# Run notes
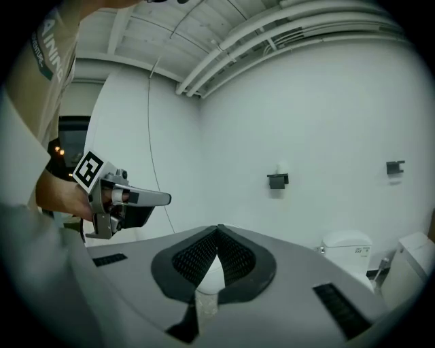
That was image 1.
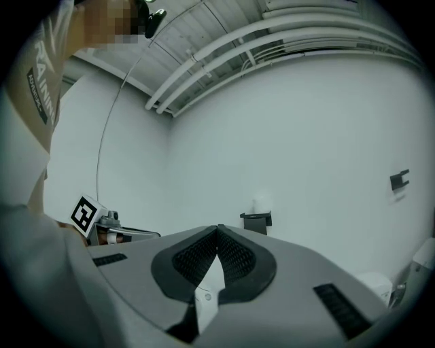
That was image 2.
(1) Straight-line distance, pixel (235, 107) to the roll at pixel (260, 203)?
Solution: I get 906 millimeters.
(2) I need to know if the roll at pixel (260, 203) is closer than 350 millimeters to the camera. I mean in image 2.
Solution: no
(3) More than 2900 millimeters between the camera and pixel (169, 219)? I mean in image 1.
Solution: no
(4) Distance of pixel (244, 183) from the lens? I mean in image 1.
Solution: Roughly 1149 millimeters from the viewpoint.
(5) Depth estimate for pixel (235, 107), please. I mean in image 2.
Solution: Approximately 914 millimeters.
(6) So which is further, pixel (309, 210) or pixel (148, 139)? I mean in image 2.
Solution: Pixel (148, 139) is deeper.
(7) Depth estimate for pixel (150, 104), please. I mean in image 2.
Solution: Its depth is about 1135 millimeters.
